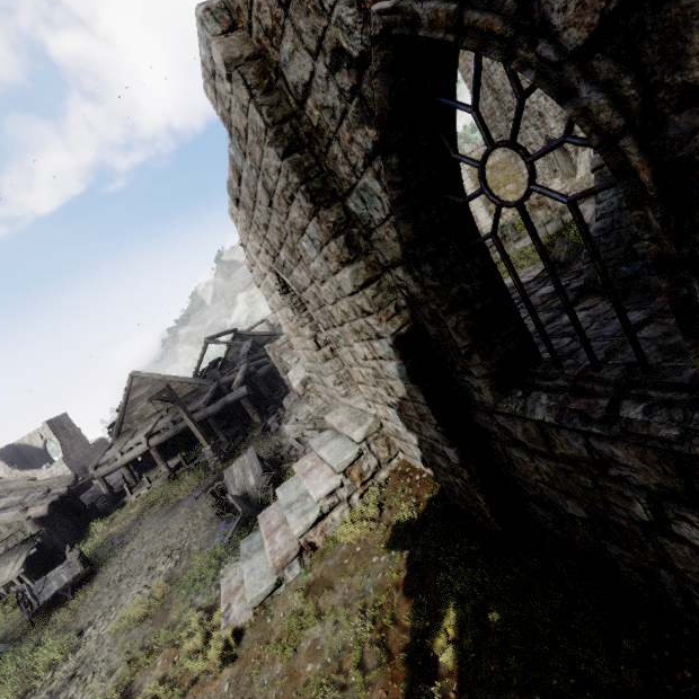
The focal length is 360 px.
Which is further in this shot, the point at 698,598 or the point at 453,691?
the point at 453,691

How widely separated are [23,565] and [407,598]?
19910mm

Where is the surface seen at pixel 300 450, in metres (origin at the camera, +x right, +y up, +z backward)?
(-1.80, -3.70, -13.20)

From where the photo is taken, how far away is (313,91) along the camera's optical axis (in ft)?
11.3

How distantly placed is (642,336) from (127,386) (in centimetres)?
2549

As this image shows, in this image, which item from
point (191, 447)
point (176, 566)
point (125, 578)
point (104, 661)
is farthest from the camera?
point (191, 447)

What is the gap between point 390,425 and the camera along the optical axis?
7.89 metres

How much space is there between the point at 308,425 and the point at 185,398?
12489 mm

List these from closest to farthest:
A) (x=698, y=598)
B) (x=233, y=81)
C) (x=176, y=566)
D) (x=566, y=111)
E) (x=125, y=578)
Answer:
1. (x=566, y=111)
2. (x=698, y=598)
3. (x=233, y=81)
4. (x=176, y=566)
5. (x=125, y=578)

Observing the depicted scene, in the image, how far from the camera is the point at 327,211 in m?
4.11

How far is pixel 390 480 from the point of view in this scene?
8.21m

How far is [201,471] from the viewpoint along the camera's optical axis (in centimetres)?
1886

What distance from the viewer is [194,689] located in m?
6.72

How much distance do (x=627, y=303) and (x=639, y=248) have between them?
1031 millimetres

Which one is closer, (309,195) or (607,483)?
(607,483)

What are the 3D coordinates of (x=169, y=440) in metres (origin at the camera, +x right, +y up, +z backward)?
(-11.52, -5.82, -23.11)

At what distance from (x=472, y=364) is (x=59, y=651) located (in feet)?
43.0

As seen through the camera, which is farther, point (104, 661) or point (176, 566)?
point (176, 566)

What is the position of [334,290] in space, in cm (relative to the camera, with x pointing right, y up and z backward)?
(-21, 82, -499)

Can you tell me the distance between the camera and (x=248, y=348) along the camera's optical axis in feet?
91.0

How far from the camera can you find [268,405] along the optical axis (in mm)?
22705

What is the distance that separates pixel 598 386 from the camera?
9.38ft

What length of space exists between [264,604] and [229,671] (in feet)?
3.72
